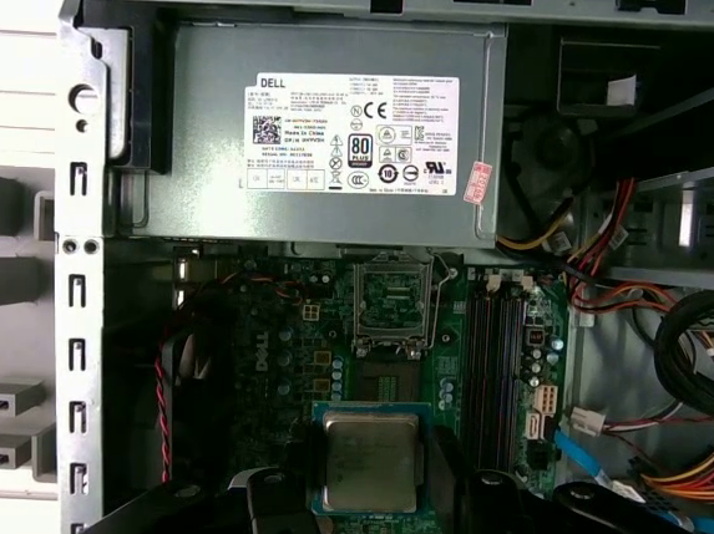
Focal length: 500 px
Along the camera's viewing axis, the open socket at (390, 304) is 323 millimetres out.
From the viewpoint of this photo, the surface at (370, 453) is 157 millimetres away.
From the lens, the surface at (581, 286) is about 308 millimetres away.
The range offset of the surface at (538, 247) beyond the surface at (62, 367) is 161 millimetres.
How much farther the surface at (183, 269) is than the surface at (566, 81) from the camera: 106 millimetres.
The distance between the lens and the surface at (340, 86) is 180 millimetres.
